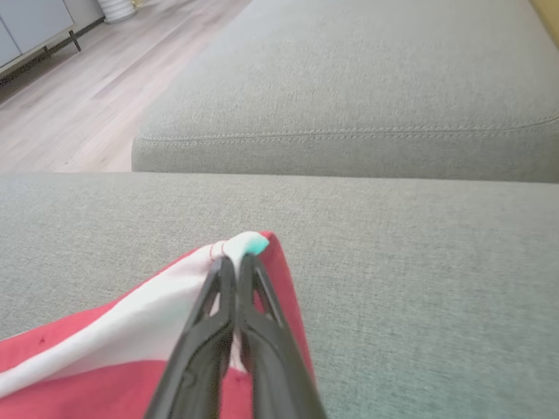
how much farther the wooden floor at (x=55, y=114) is than the spot at pixel (x=57, y=224) = 134.2 centimeters.
how much farther the spot at pixel (x=340, y=73) is than the spot at pixel (x=279, y=385) = 39.9 centimeters.
how much farther the spot at pixel (x=399, y=265) is than the spot at pixel (x=224, y=275) = 11.2 centimeters.
how much farther the spot at pixel (x=17, y=59) is than the spot at pixel (x=400, y=416) = 192.5 centimeters.
real distance the wooden floor at (x=55, y=114) to the spot at pixel (x=340, y=73) = 166.4 centimeters.
Euclidean the spot at pixel (x=400, y=416)–the spot at pixel (x=57, y=224) = 30.1 centimeters.
